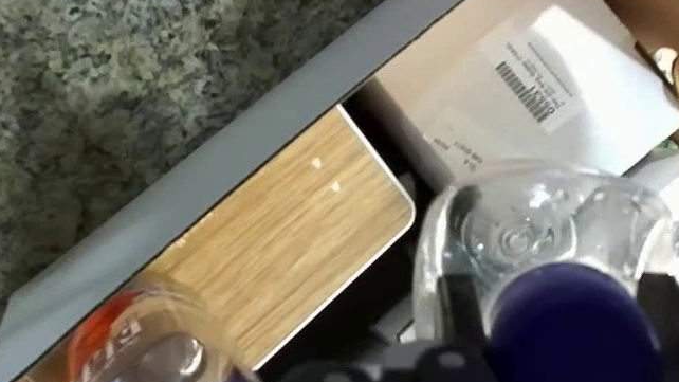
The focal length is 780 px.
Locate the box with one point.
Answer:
[268,138]

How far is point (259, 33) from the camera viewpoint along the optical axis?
57.7cm

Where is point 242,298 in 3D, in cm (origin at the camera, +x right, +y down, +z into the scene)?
(-5.0, 5.7, 41.3)

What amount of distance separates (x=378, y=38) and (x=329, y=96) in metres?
0.085

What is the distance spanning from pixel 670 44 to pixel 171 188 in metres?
0.301

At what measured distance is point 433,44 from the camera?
1.441 feet

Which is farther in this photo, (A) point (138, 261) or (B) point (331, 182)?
(B) point (331, 182)

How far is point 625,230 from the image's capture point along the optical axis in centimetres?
18.4

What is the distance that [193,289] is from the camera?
0.404 metres

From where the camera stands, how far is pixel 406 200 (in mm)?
438

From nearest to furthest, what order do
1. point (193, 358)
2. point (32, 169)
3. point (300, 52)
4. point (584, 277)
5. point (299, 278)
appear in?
point (584, 277) → point (193, 358) → point (299, 278) → point (32, 169) → point (300, 52)

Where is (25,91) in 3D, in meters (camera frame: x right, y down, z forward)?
(-0.199, -0.062, 0.530)

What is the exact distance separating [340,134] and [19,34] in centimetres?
23.7

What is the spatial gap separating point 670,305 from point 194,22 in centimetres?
46.9

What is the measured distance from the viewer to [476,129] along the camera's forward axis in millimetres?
431

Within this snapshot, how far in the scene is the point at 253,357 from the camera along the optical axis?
41.8 cm

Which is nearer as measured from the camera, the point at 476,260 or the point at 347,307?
the point at 476,260

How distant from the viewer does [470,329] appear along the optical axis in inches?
5.42
